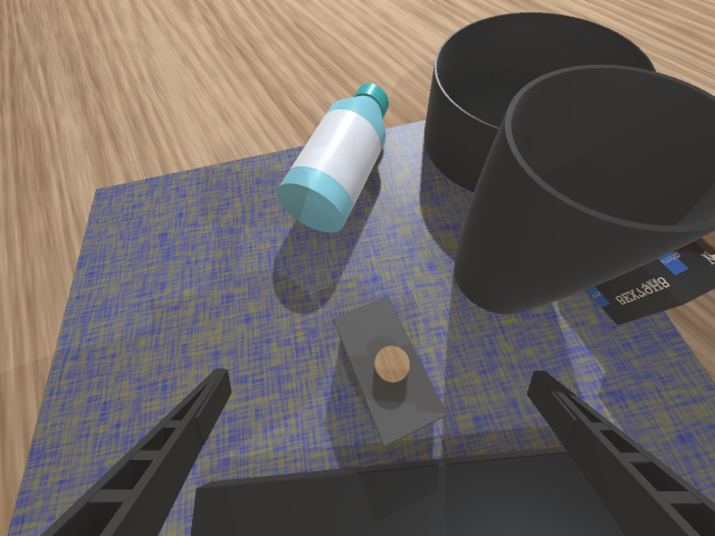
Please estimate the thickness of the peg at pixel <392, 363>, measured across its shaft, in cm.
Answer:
1.6
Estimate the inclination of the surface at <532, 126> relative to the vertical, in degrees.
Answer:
2
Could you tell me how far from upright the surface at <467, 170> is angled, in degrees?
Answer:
1
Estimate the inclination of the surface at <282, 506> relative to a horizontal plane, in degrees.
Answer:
0
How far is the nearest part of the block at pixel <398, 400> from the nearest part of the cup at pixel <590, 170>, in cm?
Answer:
4.9
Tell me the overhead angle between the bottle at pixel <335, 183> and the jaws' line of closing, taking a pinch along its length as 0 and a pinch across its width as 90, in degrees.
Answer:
68
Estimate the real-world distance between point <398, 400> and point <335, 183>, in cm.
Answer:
13.1
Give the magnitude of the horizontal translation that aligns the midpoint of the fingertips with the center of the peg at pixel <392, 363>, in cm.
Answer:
1.1
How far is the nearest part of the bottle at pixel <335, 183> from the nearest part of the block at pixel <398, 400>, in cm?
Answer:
6.5
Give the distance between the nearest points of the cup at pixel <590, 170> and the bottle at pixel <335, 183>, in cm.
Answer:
7.5
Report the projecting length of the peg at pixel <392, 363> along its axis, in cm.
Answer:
0.8
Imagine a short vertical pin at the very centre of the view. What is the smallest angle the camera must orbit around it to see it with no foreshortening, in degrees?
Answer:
65
